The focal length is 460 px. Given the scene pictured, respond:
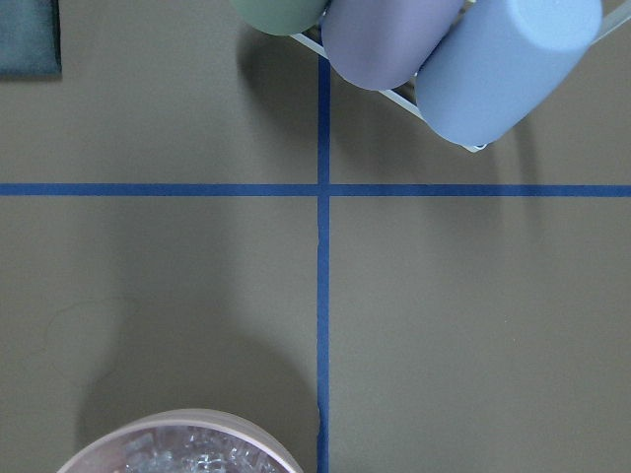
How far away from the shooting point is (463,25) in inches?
10.33

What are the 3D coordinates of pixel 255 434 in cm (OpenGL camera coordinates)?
(-4.1, -13.4, -30.7)

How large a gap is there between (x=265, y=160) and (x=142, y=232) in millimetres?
119

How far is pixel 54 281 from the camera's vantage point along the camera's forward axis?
0.377m

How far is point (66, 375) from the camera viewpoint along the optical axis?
0.377 meters

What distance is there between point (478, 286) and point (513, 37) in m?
0.217

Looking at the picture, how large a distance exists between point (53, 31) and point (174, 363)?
0.945 feet

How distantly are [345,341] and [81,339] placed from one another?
0.721ft

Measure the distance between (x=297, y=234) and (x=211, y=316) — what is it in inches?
3.93

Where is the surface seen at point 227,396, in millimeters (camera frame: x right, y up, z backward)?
(-75, -136, -382)

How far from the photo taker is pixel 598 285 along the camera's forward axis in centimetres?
39.4

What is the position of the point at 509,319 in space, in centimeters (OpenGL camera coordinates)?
(16.5, -7.3, -39.1)

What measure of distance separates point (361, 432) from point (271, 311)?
128 mm

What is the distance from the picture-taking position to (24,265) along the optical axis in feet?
1.232

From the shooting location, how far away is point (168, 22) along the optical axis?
0.378 meters

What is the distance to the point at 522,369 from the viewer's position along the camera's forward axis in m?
0.392

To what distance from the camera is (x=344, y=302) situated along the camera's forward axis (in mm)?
386

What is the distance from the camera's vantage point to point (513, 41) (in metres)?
0.235
